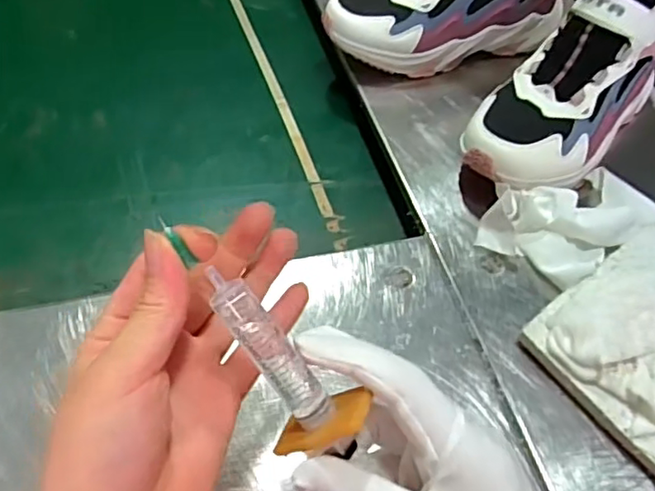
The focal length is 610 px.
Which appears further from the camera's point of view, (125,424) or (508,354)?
(508,354)

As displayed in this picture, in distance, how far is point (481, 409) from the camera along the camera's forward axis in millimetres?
413

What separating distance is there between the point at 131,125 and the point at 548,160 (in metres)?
0.389

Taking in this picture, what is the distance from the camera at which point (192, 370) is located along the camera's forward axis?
0.267 metres

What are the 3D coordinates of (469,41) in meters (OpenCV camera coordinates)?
(0.138, -0.202, 0.599)

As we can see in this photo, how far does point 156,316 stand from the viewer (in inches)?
9.09

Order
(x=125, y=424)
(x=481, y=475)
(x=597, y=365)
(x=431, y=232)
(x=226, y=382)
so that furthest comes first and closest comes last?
(x=431, y=232) > (x=597, y=365) > (x=226, y=382) > (x=481, y=475) > (x=125, y=424)

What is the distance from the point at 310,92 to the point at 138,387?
47.6cm

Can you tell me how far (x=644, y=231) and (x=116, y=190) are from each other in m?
0.444

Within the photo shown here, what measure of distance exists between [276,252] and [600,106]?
345 millimetres

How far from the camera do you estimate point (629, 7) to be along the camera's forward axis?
18.27 inches

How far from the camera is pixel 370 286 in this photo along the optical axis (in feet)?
1.507

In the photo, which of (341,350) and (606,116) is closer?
(341,350)

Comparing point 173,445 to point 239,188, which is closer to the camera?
point 173,445

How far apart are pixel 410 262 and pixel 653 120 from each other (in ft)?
0.989

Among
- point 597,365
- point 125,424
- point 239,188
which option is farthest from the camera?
point 239,188

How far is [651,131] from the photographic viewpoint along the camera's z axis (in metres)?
0.583

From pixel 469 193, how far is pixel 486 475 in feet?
1.020

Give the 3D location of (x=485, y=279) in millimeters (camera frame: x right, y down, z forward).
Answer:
(118, 25, 474)

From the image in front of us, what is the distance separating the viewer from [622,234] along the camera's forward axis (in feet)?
1.603

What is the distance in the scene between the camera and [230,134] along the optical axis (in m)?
0.596

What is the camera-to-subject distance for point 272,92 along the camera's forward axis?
0.630 metres

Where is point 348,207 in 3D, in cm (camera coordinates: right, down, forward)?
(1.7, -3.5, 54.7)
